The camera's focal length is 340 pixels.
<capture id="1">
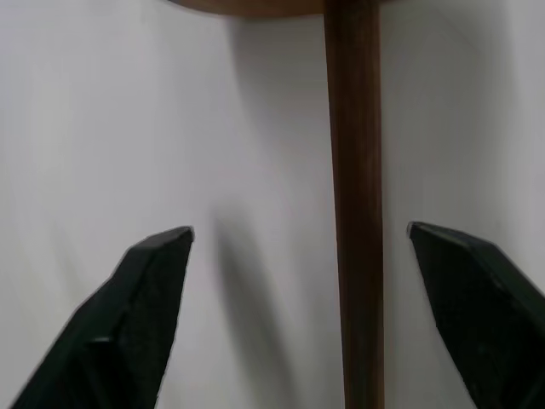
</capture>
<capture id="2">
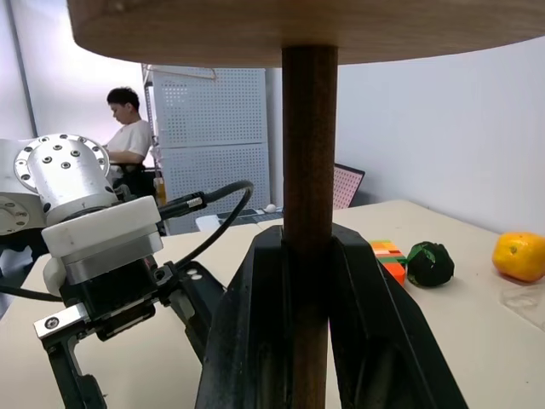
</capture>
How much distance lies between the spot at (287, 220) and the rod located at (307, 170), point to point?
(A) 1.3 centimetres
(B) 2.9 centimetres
A

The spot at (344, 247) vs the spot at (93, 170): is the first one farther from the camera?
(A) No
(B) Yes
A

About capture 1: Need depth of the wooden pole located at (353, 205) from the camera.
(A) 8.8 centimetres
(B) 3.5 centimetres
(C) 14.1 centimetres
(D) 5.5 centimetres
A

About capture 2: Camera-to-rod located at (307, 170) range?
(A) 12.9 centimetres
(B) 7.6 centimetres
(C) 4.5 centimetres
B

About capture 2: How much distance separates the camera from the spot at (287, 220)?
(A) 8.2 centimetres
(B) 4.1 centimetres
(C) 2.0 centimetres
A

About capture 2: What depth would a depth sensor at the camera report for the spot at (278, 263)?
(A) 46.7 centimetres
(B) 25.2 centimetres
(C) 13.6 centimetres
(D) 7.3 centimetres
D

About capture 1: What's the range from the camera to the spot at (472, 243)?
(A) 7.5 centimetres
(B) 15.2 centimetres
A

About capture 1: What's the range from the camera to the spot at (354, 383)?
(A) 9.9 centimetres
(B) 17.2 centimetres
A

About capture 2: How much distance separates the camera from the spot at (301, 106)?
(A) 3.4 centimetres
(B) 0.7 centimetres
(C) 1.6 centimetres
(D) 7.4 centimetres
D

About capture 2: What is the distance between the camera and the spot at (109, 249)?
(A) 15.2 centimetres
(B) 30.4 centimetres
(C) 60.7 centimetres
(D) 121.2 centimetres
A

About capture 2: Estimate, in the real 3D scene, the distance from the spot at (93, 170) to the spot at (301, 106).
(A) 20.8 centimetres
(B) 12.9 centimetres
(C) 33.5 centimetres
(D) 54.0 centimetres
A

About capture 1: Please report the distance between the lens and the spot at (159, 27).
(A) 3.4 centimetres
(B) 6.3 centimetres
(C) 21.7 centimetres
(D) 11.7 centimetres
D

